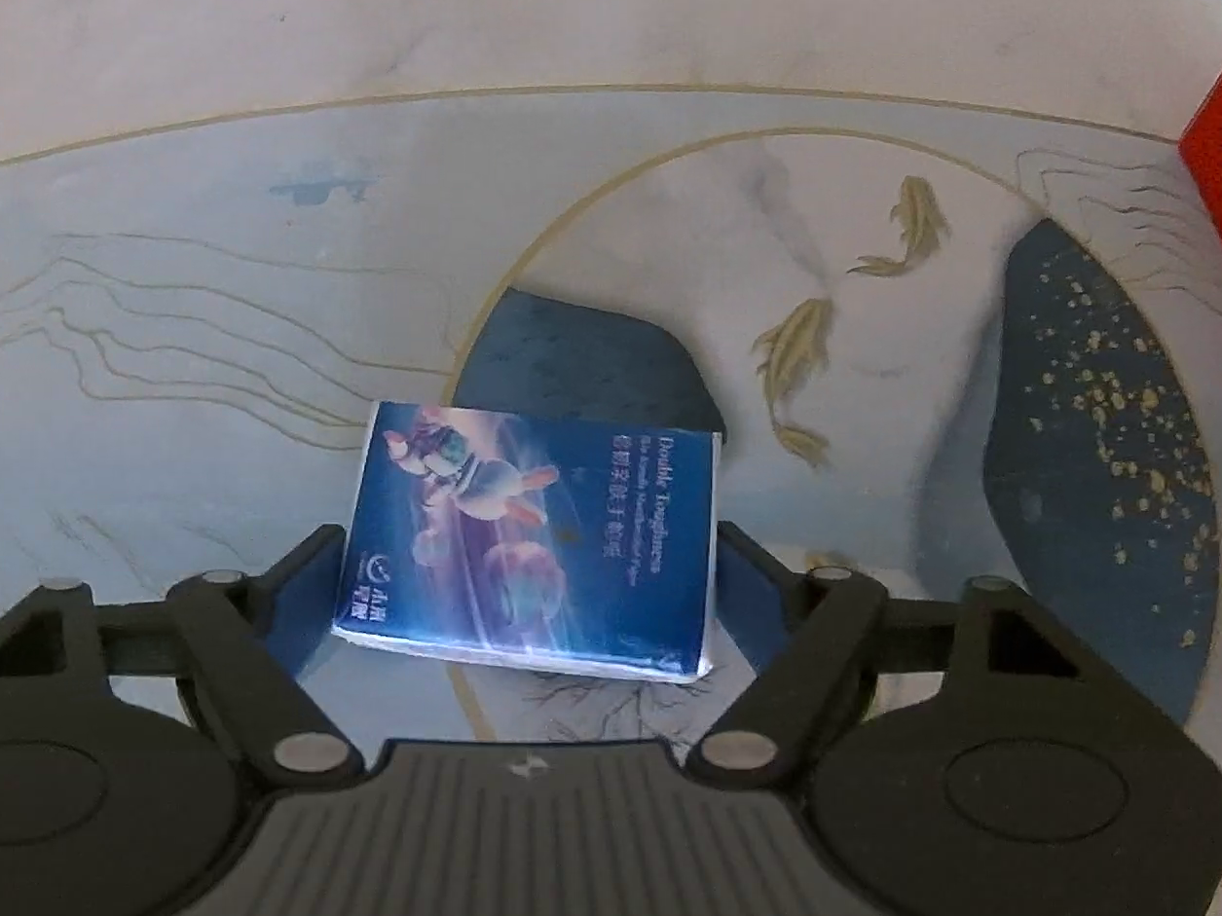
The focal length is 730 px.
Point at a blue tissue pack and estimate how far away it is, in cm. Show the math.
Pixel: (503, 538)
Edge pixels: (353, 525), (714, 560)
Apparent size = √((714 − 353)² + (560 − 525)²) = 363 px
Real size ≈ 7.0 cm
Depth = focal length × real size ÷ apparent size = 730 × 7.0 ÷ 363 = 14.1 cm
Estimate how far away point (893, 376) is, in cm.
18.4
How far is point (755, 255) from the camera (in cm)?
20.5
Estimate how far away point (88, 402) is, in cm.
19.5
